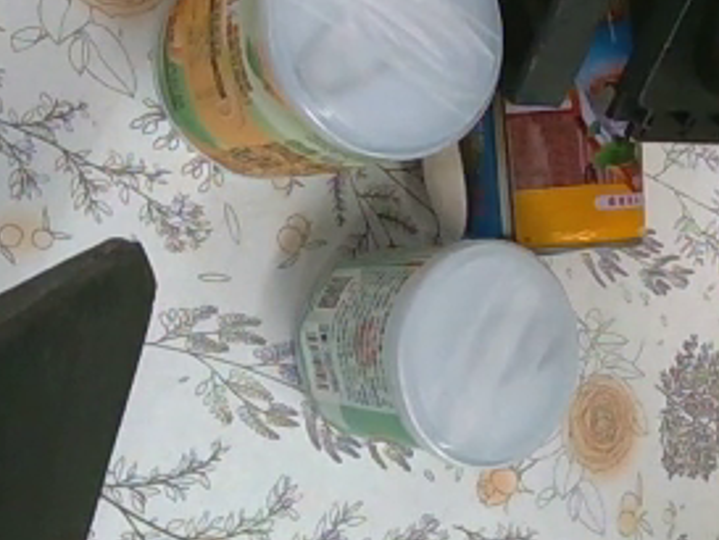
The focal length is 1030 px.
Operator: Wider than 100 millimeters? I mean the short pale-lidded green can. Yes or no?
Robot: no
Operator: How far away from the viewer does the short pale-lidded green can sit?
Robot: around 296 millimeters
Operator: The short pale-lidded green can — how long is it?
Robot: around 92 millimeters
